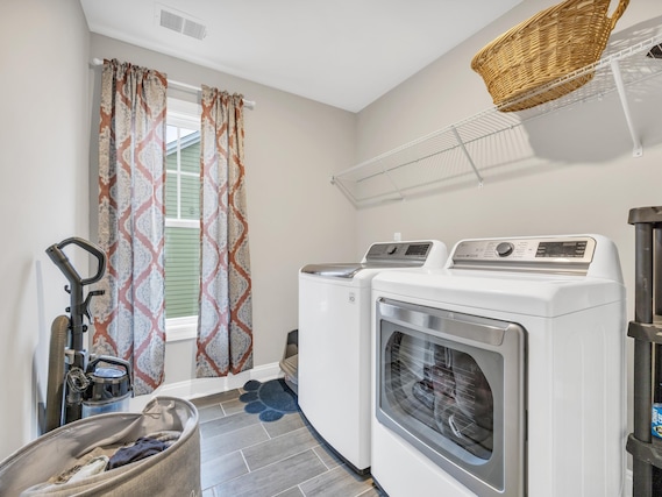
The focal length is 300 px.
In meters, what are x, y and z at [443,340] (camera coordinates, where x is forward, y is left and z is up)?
(1.07, -0.40, -0.33)

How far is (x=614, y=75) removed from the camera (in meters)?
1.17

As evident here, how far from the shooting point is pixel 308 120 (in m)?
2.81

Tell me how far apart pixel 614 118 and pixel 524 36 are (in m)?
0.62

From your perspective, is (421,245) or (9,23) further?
(421,245)

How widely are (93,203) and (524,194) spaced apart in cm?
270

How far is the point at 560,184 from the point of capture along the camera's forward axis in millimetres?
1588

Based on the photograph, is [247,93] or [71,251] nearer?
[71,251]

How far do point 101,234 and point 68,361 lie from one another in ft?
3.14

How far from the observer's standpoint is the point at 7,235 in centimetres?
95

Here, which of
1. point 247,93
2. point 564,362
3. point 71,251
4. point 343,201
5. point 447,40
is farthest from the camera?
point 343,201

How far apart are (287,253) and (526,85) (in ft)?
6.56

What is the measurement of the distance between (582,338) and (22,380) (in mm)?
1873

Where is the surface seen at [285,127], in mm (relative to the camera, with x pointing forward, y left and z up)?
(2681, 416, 1099)

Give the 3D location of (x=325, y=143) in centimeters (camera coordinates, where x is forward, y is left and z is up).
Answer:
(291, 6, 103)

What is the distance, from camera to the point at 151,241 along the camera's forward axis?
2020 mm

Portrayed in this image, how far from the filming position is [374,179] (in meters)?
2.85

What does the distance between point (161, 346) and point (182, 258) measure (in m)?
0.66

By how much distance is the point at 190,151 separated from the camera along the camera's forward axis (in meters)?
2.38

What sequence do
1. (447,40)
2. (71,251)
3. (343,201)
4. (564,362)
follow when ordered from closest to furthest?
(564,362)
(71,251)
(447,40)
(343,201)

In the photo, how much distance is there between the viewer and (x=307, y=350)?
1841mm

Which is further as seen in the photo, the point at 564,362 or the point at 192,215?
the point at 192,215

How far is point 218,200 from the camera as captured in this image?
7.38ft
